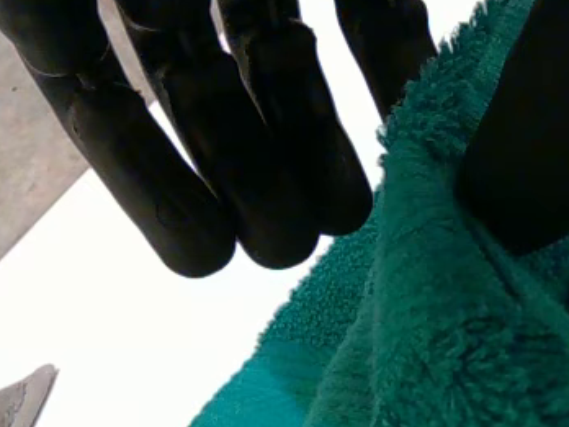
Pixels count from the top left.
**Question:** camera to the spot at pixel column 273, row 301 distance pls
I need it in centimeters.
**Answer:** Approximately 23.7 cm.

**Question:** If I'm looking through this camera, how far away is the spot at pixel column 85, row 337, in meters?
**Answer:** Approximately 0.330 m.

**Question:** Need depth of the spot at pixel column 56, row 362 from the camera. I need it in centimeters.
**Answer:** Approximately 33.1 cm.

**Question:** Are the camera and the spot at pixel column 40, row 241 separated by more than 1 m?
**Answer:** Nope.

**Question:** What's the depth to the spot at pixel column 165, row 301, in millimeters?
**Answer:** Approximately 298 mm.

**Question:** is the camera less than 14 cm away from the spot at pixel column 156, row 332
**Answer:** Nope.

